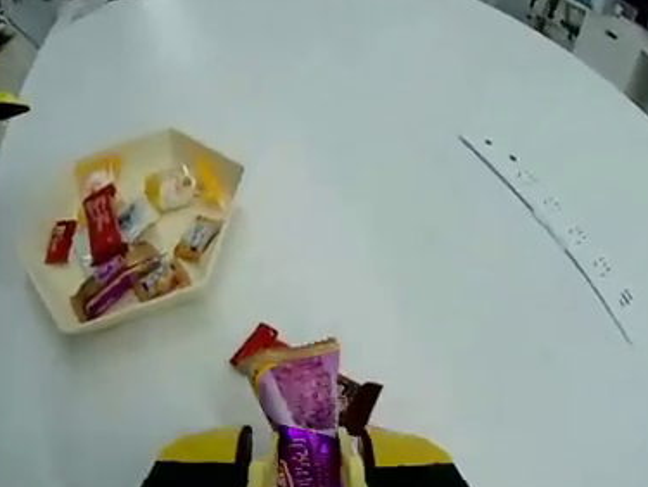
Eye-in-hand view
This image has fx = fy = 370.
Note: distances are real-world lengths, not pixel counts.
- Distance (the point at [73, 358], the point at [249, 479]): 0.239 meters
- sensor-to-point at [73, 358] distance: 0.227 meters
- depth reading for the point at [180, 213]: 0.305 meters
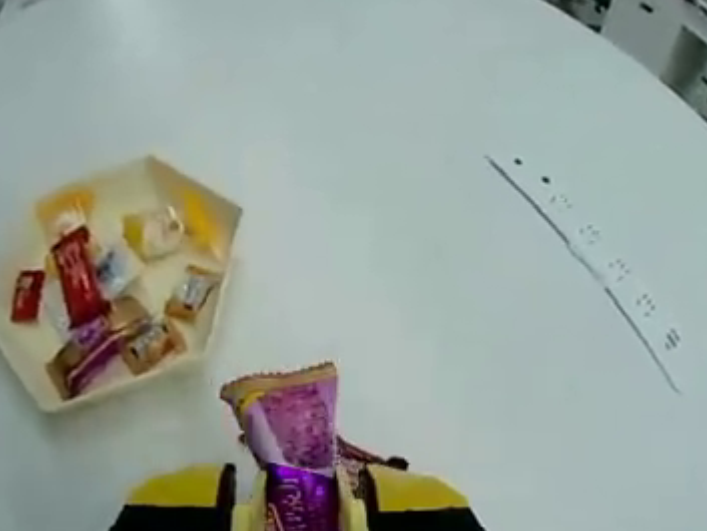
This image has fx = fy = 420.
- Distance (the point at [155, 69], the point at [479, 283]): 0.470 meters
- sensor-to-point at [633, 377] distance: 0.282 meters
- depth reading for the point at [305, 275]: 0.309 meters
